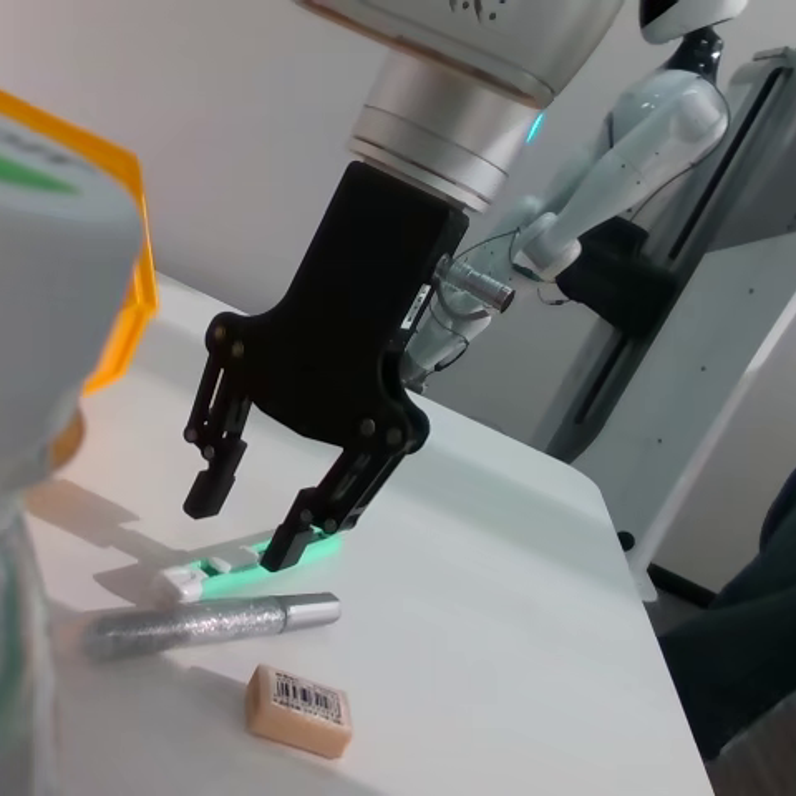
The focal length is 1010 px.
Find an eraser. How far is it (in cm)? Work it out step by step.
Position in the image: (292, 712)
Edge pixels: (246, 695), (352, 730)
Apparent size = √((352 − 246)² + (730 − 695)²) = 112 px
Actual size ≈ 3.5 cm
Distance from the camera = focal length × actual size / apparent size = 1010 × 3.5 / 112 = 31.6 cm
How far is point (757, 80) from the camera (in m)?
1.855
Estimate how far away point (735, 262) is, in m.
1.839
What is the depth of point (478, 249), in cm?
198.1
